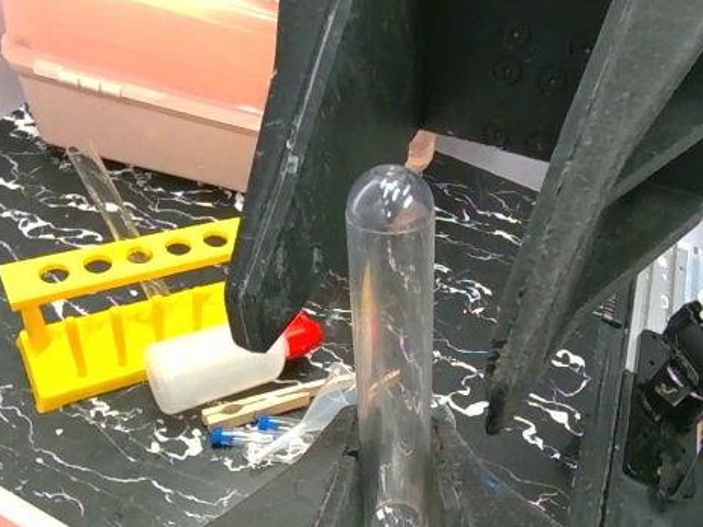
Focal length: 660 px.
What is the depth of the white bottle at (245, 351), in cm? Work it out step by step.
Real size: about 15.2 cm
Endpoints: (149, 383), (318, 327)
Apparent size = sqrt((318 - 149)^2 + (383 - 327)^2) = 178 px
Depth = focal length * real size / apparent size = 660 * 15.2 / 178 = 56.4 cm
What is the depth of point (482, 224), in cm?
79.8
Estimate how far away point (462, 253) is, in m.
0.76
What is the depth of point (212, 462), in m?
0.53
